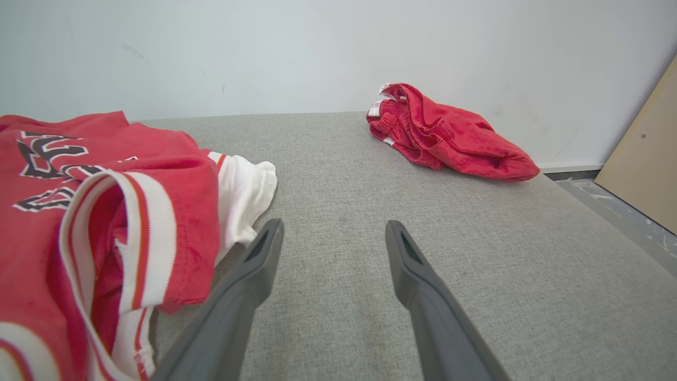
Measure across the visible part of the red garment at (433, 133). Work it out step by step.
True size ≈ 20.8 cm
Opposite edges: (372, 106), (533, 177)
Size in the image = √((533 − 372)² + (177 − 106)²) = 176 px
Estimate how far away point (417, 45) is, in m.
0.597
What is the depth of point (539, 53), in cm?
65.4
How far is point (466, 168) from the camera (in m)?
0.272
